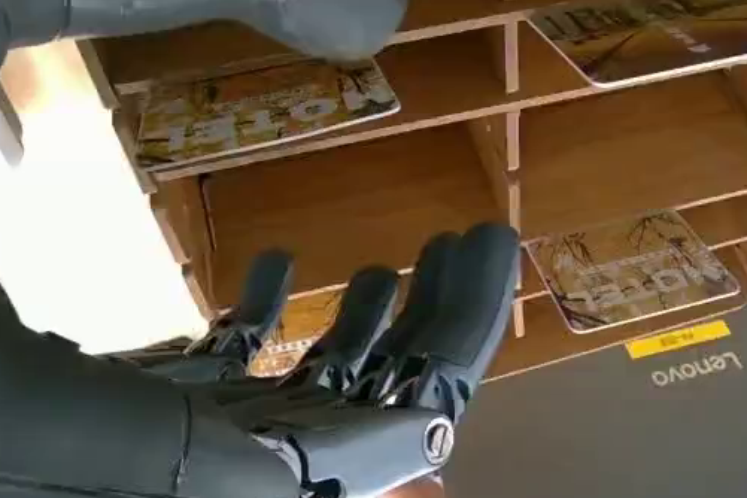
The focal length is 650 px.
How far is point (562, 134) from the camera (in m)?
0.235
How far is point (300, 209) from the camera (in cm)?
21.7
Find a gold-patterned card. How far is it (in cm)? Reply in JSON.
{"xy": [634, 270], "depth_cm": 20.5}
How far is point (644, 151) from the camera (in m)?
0.231
